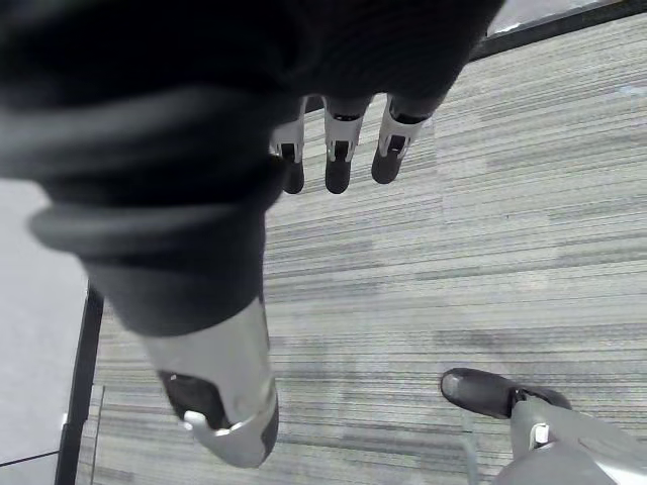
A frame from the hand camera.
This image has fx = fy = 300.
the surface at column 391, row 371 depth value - 61.5 cm
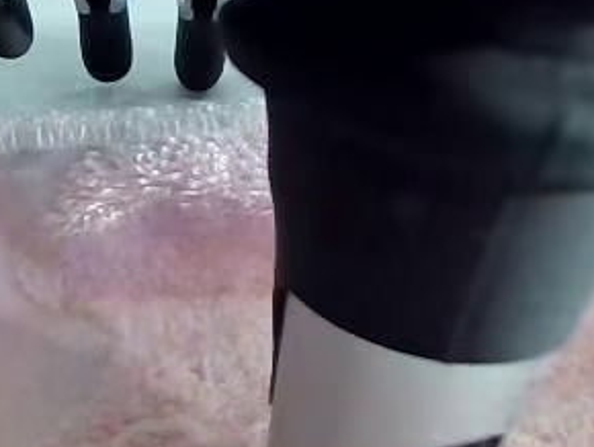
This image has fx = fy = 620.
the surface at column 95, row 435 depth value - 11.5 cm
